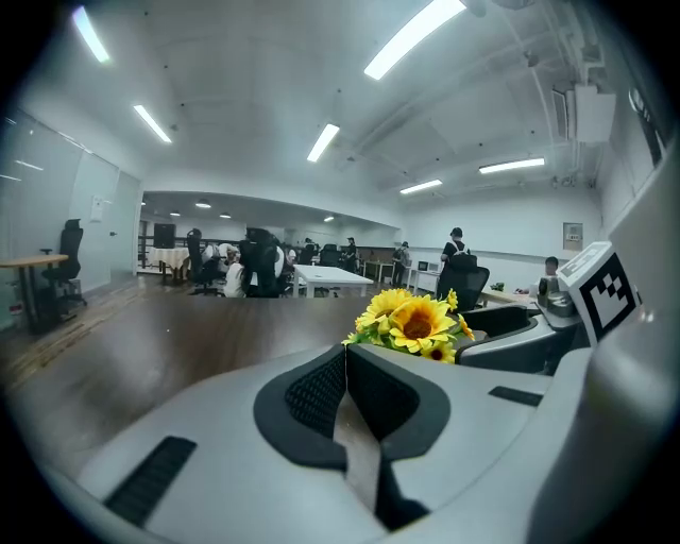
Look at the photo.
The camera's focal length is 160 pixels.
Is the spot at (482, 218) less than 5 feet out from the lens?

Nope

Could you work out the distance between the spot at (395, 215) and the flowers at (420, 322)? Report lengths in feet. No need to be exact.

Around 19 feet.

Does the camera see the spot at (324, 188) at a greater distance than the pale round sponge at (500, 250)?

This image doesn't seem to have a pale round sponge in it.

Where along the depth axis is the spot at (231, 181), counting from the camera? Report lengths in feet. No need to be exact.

It's about 10 feet away.

